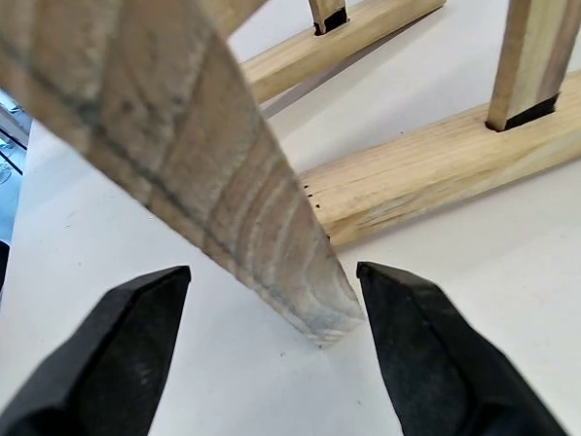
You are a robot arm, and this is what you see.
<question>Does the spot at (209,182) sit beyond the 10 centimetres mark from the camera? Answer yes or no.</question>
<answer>no</answer>
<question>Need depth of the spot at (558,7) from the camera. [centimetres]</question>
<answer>approximately 9.7 centimetres</answer>
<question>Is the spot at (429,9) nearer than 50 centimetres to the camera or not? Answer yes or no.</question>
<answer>yes</answer>
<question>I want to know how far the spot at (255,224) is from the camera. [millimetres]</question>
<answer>approximately 71 millimetres</answer>
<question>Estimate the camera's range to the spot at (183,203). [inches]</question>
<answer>approximately 2.4 inches</answer>
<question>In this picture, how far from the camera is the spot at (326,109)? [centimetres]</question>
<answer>approximately 21.9 centimetres</answer>
